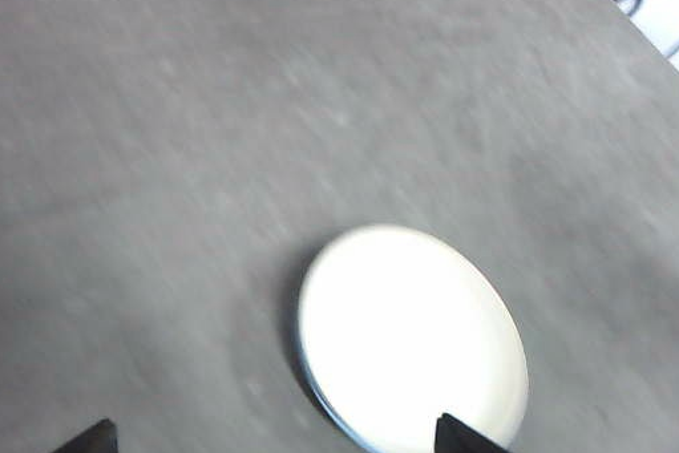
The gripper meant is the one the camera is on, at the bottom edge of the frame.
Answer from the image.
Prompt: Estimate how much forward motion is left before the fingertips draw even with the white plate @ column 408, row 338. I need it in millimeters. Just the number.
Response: 366

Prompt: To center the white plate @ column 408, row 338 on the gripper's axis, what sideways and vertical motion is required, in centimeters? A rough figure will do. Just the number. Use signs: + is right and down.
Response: (11, 15)

